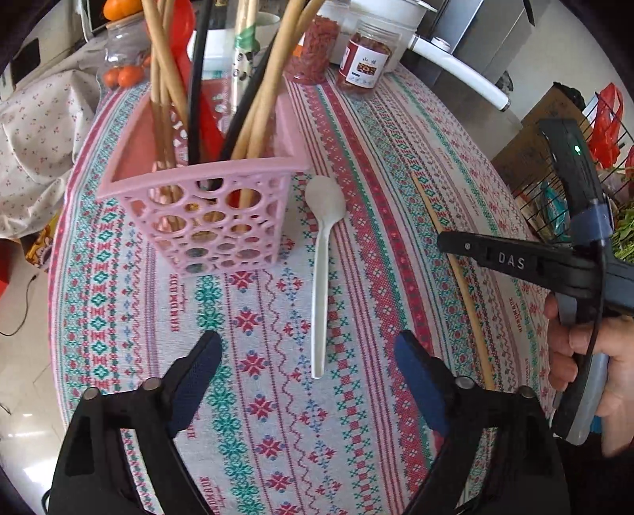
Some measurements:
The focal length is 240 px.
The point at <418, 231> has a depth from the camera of 8 inches.
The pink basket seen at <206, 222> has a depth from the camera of 4 inches.
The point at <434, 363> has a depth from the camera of 3 inches.
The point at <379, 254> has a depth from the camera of 7 inches.
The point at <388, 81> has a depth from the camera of 13 inches.
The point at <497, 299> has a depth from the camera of 8 inches.
